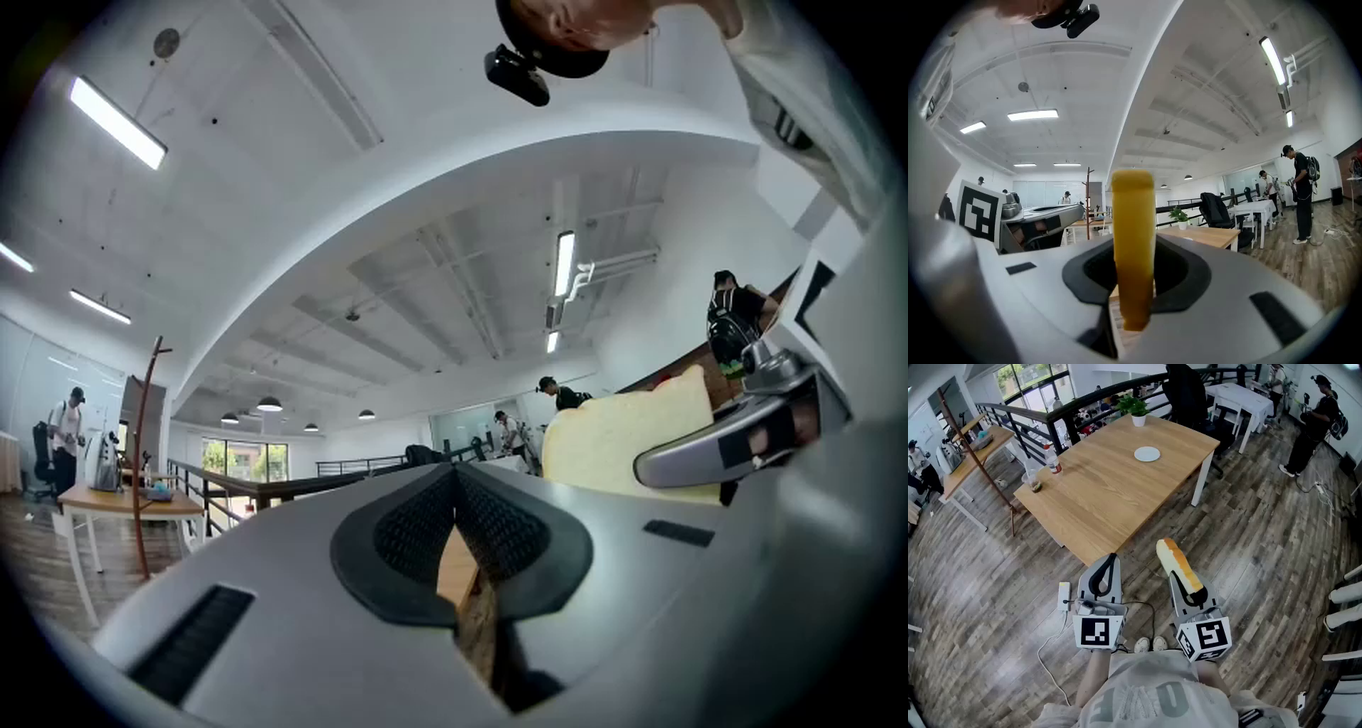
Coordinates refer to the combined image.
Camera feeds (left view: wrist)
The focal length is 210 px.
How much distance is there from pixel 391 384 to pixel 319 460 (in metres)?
3.53

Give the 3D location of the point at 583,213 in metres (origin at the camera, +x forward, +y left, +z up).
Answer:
(2.015, -1.568, 1.749)

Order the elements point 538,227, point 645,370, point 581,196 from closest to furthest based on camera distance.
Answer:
point 581,196, point 538,227, point 645,370

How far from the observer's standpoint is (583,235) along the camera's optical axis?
7.861 feet

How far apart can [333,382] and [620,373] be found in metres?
7.86

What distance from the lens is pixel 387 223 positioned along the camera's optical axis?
91.5cm

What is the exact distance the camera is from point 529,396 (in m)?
5.82

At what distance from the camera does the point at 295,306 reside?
3037mm

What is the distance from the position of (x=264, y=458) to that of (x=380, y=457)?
3.78m

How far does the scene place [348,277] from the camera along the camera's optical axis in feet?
9.63

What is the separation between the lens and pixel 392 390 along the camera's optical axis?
22.057 ft

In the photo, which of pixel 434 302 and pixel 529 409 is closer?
pixel 434 302

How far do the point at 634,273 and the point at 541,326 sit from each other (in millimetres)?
2362

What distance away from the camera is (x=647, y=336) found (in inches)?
123.62

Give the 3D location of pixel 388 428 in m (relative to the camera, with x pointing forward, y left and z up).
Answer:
(6.218, 1.955, -2.073)

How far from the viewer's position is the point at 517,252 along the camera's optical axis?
2.78m
